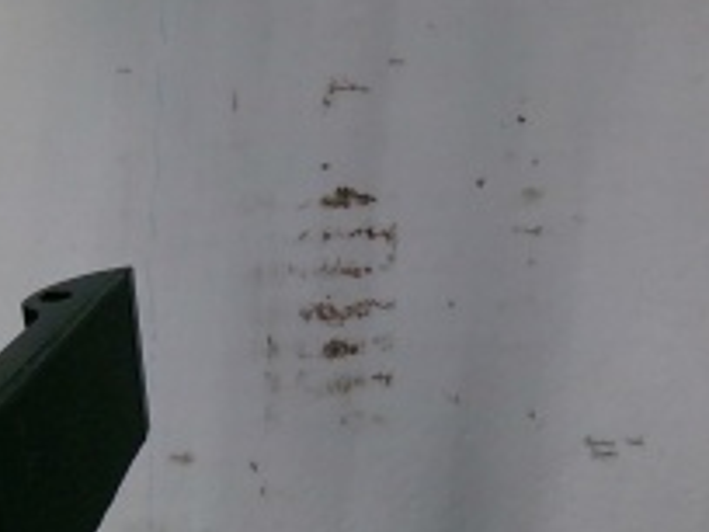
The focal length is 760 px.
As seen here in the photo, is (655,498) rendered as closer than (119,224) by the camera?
Yes

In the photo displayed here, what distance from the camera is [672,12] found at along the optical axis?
21.6 centimetres

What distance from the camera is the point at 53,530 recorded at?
0.080 metres

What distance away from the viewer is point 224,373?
236 mm

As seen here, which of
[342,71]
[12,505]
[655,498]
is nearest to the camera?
[12,505]

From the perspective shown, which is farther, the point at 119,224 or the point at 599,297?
the point at 119,224

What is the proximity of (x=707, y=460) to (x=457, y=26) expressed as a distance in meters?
0.145

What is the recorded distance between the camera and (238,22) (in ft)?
0.792

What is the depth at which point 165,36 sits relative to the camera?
246 mm

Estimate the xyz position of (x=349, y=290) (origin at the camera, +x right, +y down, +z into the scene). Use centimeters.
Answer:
(-0.1, 0.8, 22.9)

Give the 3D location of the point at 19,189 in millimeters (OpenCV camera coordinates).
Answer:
(-111, -25, 253)

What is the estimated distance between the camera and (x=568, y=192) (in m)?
0.219

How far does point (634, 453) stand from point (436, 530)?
61 mm

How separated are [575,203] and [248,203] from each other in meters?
0.099

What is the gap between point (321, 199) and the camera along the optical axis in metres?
0.233

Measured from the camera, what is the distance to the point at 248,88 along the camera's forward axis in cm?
23.9

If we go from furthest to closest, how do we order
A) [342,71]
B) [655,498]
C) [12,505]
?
[342,71], [655,498], [12,505]

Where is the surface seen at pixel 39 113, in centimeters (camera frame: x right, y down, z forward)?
(-10.4, -5.0, 25.3)

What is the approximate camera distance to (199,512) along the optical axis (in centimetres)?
23.5

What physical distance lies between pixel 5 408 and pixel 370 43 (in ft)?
0.606

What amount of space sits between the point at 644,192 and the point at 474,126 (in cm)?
5.3

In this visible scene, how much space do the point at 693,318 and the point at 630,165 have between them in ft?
0.154

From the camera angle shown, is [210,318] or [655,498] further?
[210,318]
